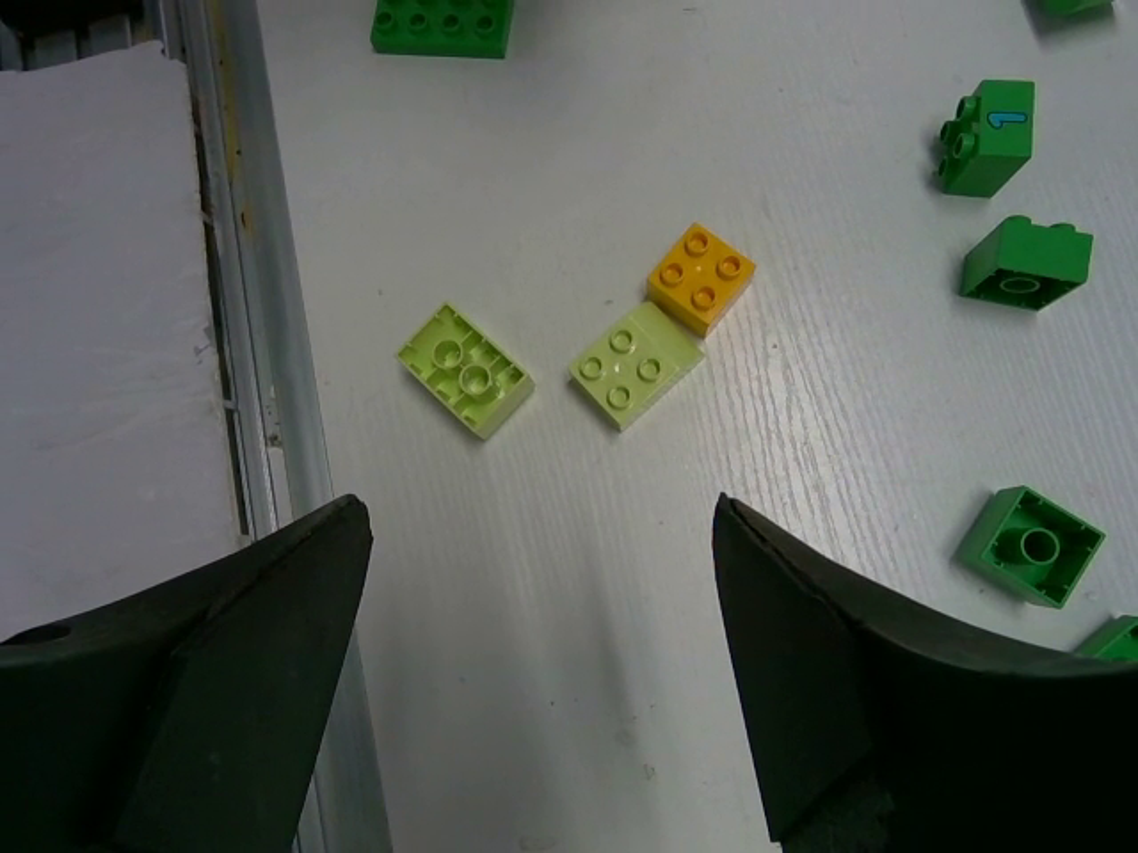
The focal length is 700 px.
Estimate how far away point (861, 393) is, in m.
0.283
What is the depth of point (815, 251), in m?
0.294
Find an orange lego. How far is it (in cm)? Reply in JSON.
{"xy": [701, 278], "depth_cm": 27.8}
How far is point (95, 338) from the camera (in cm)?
32.1
